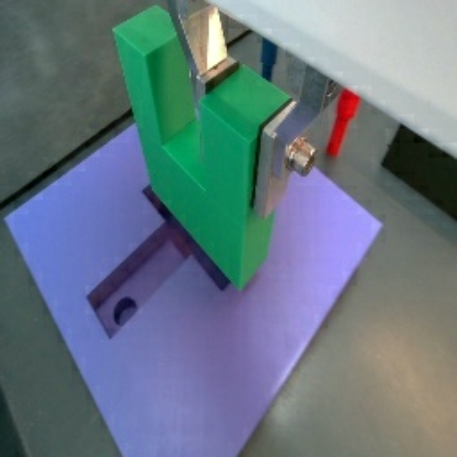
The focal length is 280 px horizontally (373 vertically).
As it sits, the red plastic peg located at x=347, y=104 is 0.06 meters tall.
